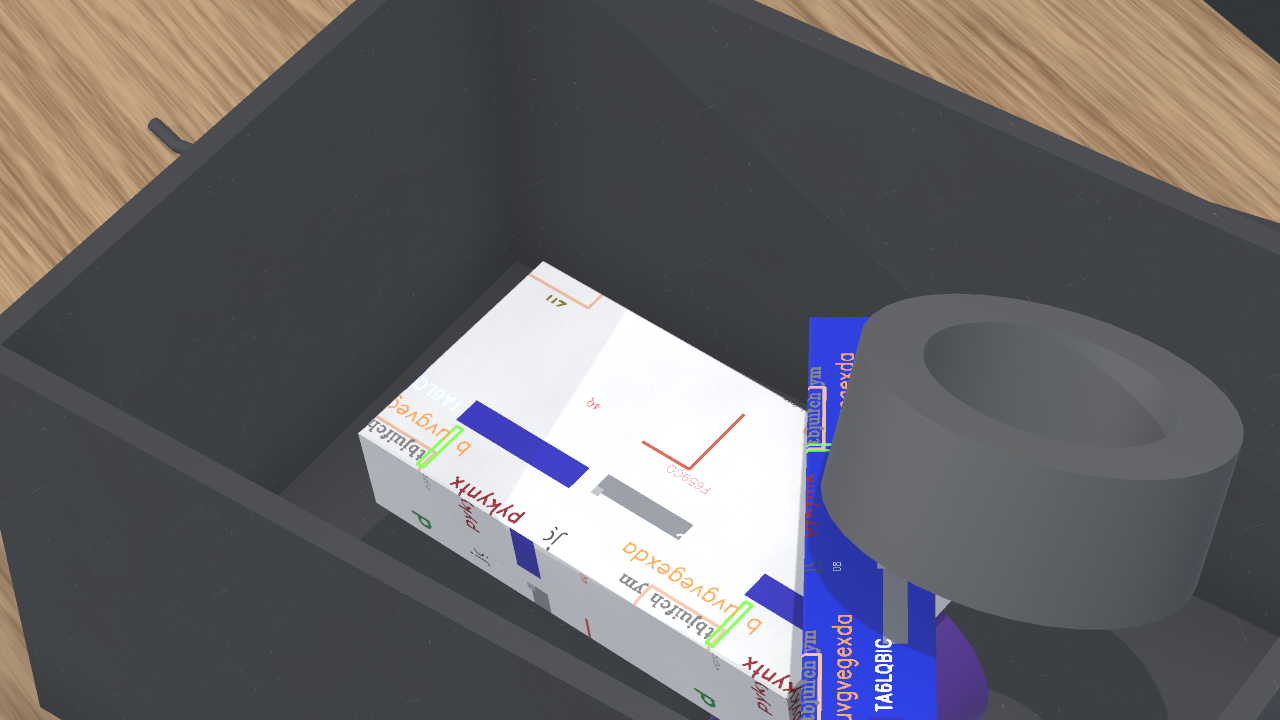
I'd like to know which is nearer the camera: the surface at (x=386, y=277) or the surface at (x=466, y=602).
the surface at (x=466, y=602)

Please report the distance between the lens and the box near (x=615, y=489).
1.12 meters

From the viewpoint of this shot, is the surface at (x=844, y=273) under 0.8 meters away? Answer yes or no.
no

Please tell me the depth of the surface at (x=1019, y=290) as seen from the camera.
1.18 meters

